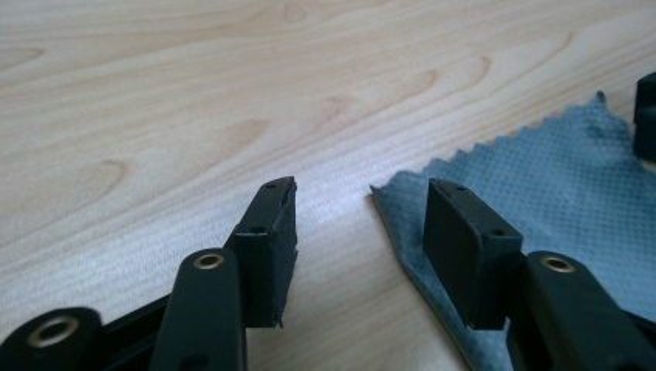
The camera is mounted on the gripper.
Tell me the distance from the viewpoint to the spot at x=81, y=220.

Around 10.4 cm.

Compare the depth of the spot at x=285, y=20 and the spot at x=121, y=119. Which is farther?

The spot at x=285, y=20.

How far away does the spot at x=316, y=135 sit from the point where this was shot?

Around 13.1 cm.

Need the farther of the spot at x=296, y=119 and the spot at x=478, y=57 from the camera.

The spot at x=478, y=57.

